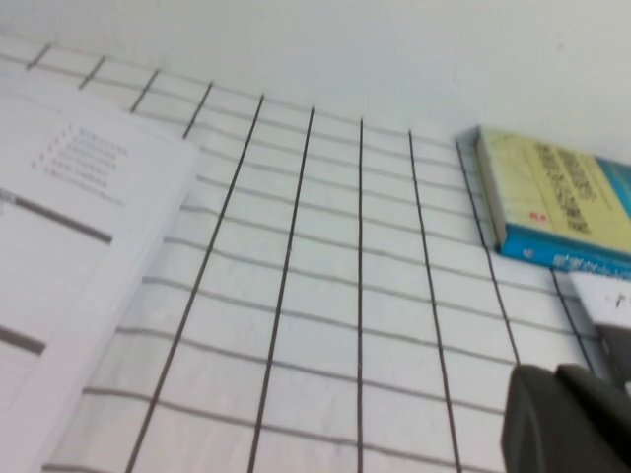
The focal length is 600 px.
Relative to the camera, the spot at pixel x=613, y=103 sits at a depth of 54.9 centimetres.
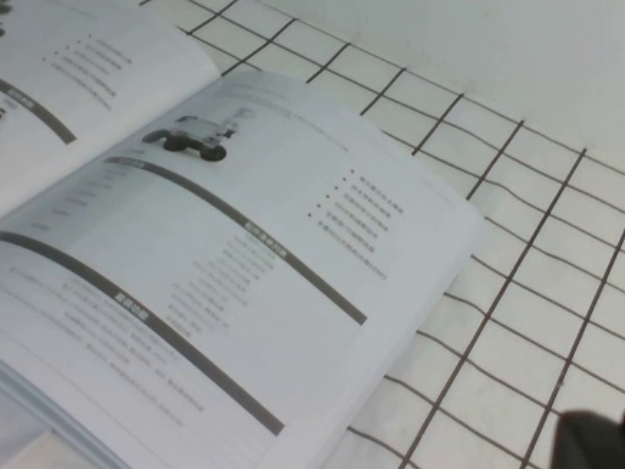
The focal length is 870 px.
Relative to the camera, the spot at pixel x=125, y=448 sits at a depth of 35.5 centimetres.
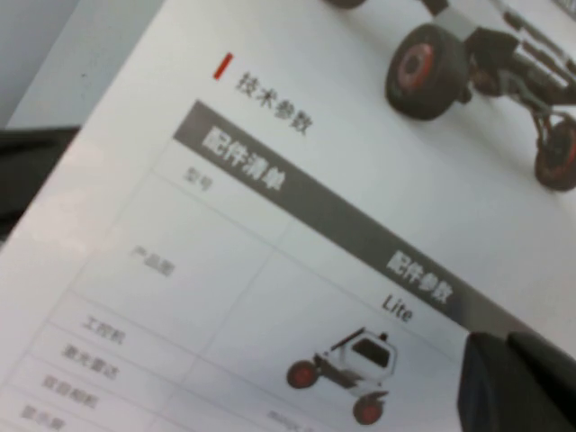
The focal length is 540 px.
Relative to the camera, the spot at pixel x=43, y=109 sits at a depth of 92.0 centimetres.
